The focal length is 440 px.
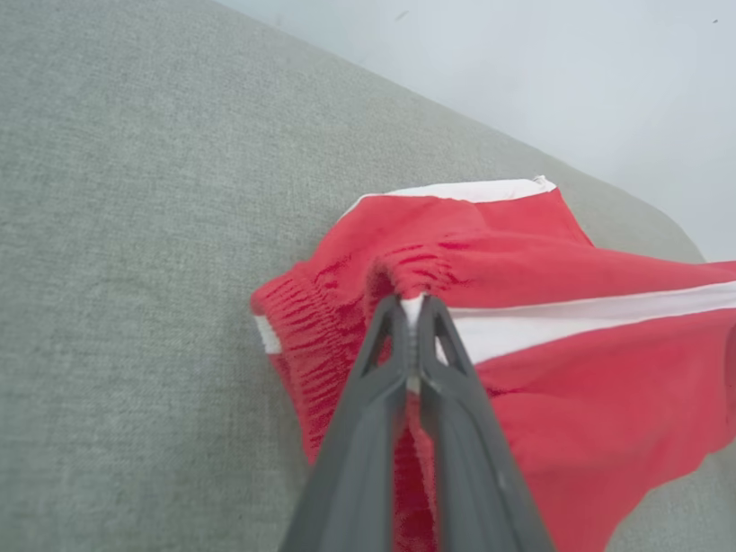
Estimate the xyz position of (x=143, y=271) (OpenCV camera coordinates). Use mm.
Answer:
(-81, -2, 161)

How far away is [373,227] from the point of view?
20.9 centimetres

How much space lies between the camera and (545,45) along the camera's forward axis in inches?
21.96

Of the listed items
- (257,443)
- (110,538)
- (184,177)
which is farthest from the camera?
(184,177)

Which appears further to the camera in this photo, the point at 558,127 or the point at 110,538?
the point at 558,127

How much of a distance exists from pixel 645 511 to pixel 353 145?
284mm

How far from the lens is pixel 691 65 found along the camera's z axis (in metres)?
0.608

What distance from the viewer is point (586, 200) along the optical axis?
463 mm

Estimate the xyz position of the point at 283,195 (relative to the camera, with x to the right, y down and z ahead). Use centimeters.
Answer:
(-4.1, -4.0, 21.8)

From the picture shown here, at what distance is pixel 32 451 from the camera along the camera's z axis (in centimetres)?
11.9

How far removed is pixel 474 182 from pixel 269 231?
7.25 inches

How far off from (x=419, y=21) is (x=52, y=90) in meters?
0.440

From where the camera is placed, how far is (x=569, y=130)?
67.0 centimetres

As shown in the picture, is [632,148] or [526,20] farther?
[632,148]

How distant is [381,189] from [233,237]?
0.107 meters

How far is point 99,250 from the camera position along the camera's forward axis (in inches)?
6.21

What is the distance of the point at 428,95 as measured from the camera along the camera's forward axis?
0.590m

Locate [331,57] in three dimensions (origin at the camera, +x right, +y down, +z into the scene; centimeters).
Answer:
(-2.8, -17.3, 34.8)

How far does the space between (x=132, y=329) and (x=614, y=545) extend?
0.249 meters

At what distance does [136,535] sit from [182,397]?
41 millimetres

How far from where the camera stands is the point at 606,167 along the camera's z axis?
0.743 metres

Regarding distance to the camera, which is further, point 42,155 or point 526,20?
point 526,20

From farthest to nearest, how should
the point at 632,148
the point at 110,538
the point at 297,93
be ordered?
the point at 632,148, the point at 297,93, the point at 110,538
